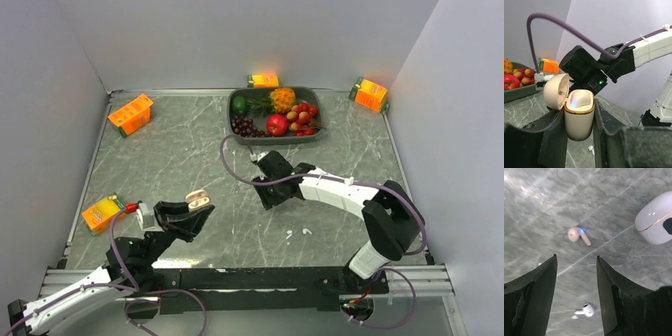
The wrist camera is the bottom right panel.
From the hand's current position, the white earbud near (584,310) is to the right.
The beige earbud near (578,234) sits 4 centimetres from the gripper's fingertips.
